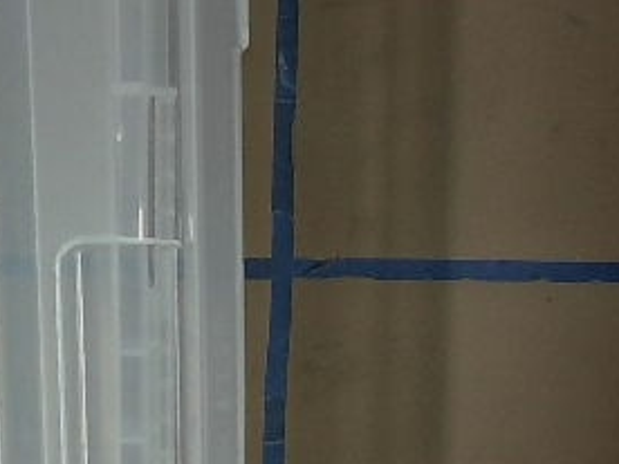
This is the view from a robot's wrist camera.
the spot at pixel 236,43 z-depth ... 29.8 centimetres.
the spot at pixel 433,462 depth value ... 50.5 centimetres.
the spot at pixel 577,447 depth from viewpoint ... 51.4 centimetres.
estimated depth of the spot at pixel 460,346 ... 50.1 centimetres.
the spot at pixel 247,362 depth estimate ... 48.5 centimetres.
